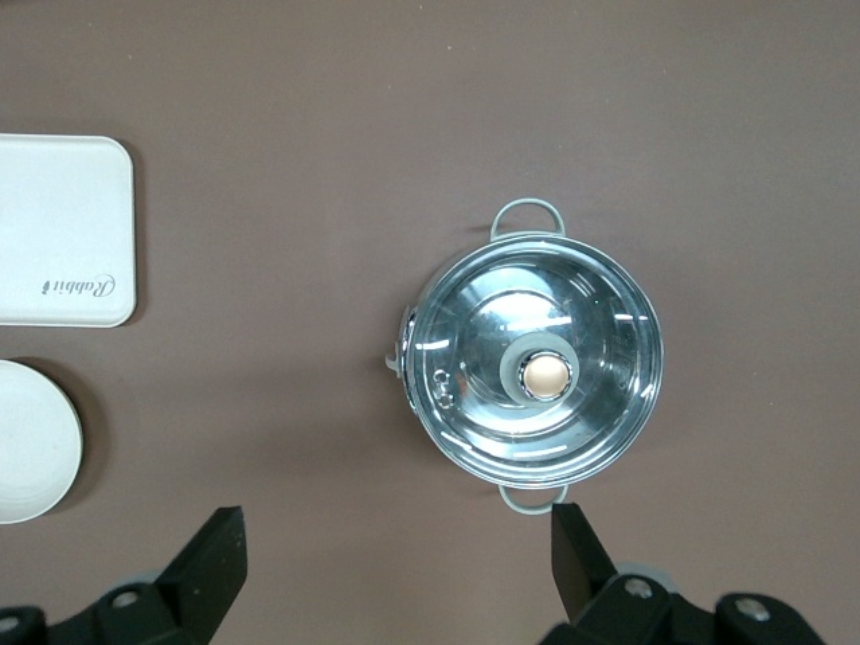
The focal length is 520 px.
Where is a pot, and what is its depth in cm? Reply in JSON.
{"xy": [527, 362], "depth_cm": 44.0}
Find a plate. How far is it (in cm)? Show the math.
Position in the image: (40, 423)
Opposite edges: (40, 374), (40, 513)
Apparent span = 513 - 374 = 139 px
Real span: about 17.0 cm
Depth = focal length * real span / apparent span = 520 * 17.0 / 139 = 63.6 cm
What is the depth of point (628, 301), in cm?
50.1
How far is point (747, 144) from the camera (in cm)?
60.2
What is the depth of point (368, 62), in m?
0.596
